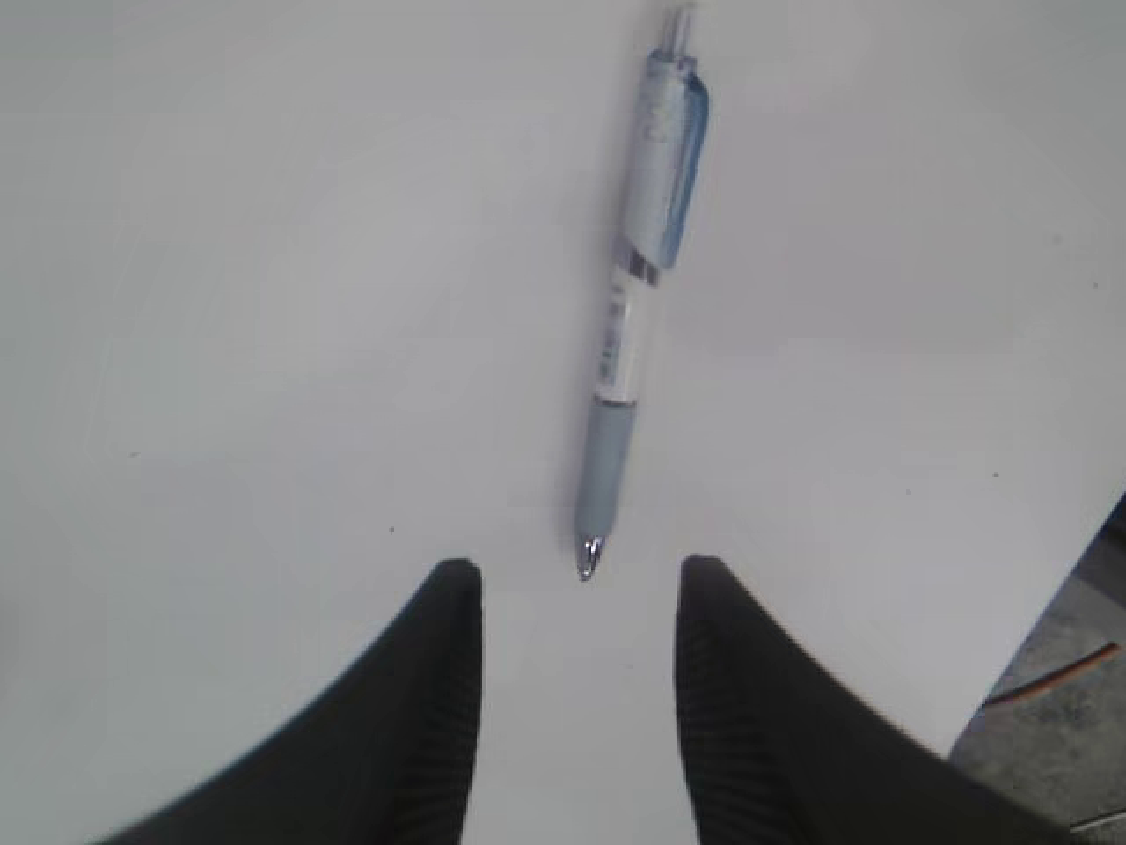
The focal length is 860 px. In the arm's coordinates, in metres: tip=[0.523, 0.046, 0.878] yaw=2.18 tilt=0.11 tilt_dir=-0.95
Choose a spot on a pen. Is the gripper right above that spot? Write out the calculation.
Pen: pixel (671, 122)
Going straight down, the gripper lands at: (621, 368)
Error right in the picture ~ 0.010 m
Error up in the picture ~ 0.059 m
Picture right, in the arm's axes = (cos(yaw), sin(yaw)) = (cos(2.18), sin(2.18)) = (-0.572, 0.820)
Picture up, in the arm's axes = (-sin(yaw), cos(yaw)) = (-0.820, -0.572)
Move = error right * picture right + error up * picture up = 0.010 * (-0.572, 0.820) + 0.059 * (-0.820, -0.572) = (-0.054, -0.026) m
Goal = tip + move = (0.523, 0.046) + (-0.054, -0.026) = (0.469, 0.020) m
Distance to move = sqrt((-0.054)**2 + (-0.026)**2) = 0.060 m
Lined up (within 0.02 m)? 0.060 >= 0.02, so no
